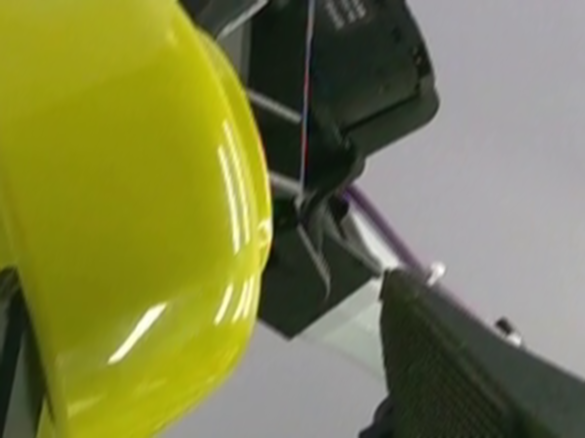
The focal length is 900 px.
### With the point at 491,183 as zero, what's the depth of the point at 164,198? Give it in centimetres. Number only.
-79.8

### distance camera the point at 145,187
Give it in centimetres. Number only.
13.8

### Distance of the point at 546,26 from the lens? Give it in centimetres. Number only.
90.1

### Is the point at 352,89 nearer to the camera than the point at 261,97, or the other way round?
point at 261,97

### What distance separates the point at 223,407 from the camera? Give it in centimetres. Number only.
99.1

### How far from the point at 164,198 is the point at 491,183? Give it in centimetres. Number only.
82.9

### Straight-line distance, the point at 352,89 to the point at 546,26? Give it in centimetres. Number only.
59.4

